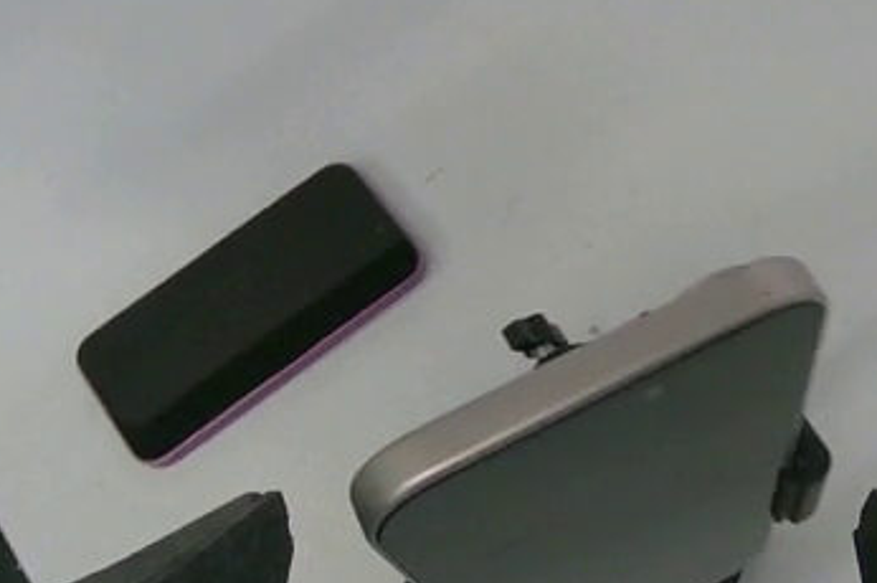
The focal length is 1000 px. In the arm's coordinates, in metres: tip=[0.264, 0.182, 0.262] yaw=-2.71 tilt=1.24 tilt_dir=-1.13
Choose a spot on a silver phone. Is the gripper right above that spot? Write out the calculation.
Silver phone: pixel (607, 462)
Going straight down, the gripper lands at: (571, 510)
Gap right in the picture ≈ 0.005 m
Gap up in the picture ≈ 0.006 m
Picture right, in the arm's axes = (cos(yaw), sin(yaw)) = (cos(-2.71), sin(-2.71)) = (-0.908, -0.418)
Picture up, in the arm's axes = (-sin(yaw), cos(yaw)) = (0.418, -0.908)
Move = gap right × picture right + gap up × picture up = 0.005 × (-0.908, -0.418) + 0.006 × (0.418, -0.908) = (-0.002, -0.008) m
Target = tip + move = (0.264, 0.182) + (-0.002, -0.008) = (0.262, 0.174) m
Distance to move = √((-0.002)² + (-0.008)²) = 0.008 m
Lined up (within 0.02 m)? 0.008 < 0.02, so yes
